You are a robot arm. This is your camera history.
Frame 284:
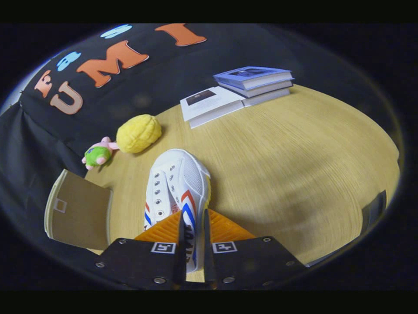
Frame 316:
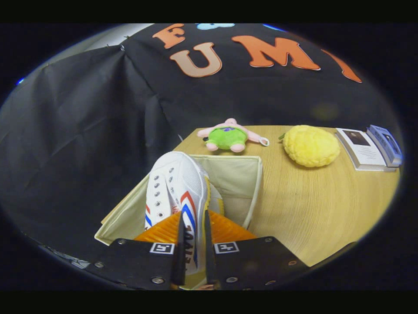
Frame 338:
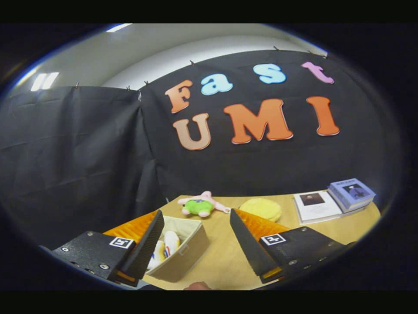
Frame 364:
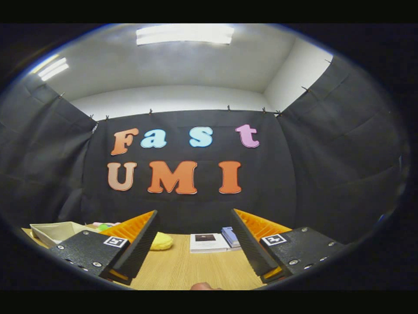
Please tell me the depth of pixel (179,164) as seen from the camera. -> 942 mm
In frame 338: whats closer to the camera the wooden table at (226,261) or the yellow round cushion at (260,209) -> the wooden table
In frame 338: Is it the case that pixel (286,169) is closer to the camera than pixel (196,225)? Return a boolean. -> false
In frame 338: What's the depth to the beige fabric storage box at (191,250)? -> 253 mm
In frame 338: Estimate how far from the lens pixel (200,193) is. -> 978 mm
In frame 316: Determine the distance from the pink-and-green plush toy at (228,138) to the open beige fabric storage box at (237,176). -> 222 mm
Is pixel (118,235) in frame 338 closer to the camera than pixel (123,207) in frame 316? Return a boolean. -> true
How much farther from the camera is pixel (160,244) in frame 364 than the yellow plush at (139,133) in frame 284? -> 101 mm
